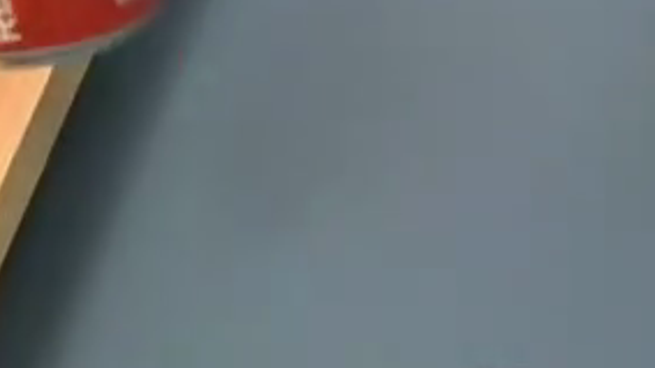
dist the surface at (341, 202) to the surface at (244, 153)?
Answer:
about 4.7 cm
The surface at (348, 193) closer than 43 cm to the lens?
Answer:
yep
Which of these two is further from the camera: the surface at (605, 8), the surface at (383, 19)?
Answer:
the surface at (383, 19)
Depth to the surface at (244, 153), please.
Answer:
about 28.2 cm
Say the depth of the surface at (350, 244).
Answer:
about 24.6 cm
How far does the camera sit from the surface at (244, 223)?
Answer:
about 26.8 cm
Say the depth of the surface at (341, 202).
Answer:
about 25.5 cm
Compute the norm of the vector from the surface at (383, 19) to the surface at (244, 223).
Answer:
about 9.0 cm
